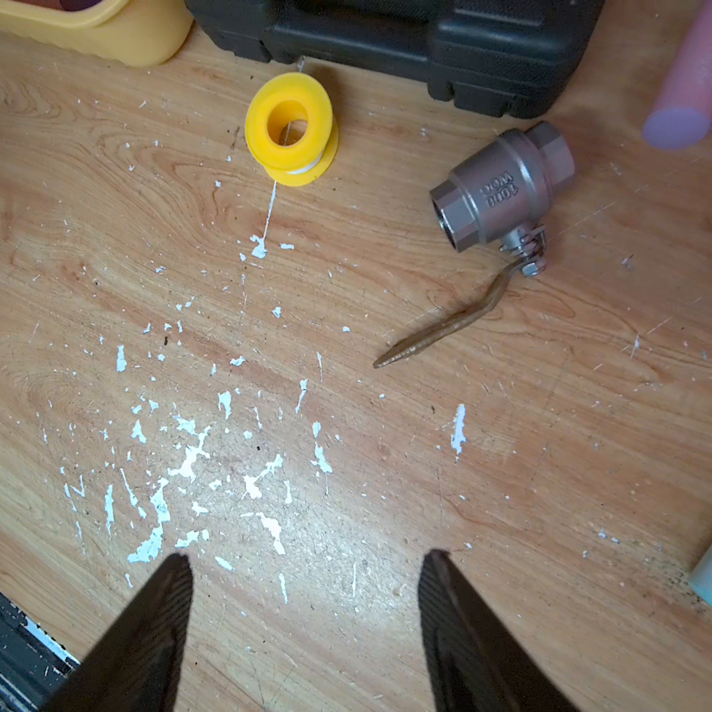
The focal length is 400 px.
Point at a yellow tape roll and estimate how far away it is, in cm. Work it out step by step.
Location: (289, 127)
Opposite edges: (247, 142), (333, 118)
Apparent span = √((333 − 247)² + (142 − 118)²) = 89 px
Physical span ≈ 5.7 cm
Distance = focal length × physical span ÷ apparent span = 400 × 5.7 ÷ 89 = 25.6 cm
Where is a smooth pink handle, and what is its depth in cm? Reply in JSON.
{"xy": [680, 120], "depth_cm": 18.7}
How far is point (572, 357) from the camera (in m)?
0.230
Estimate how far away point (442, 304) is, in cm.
25.0
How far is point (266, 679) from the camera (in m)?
0.282
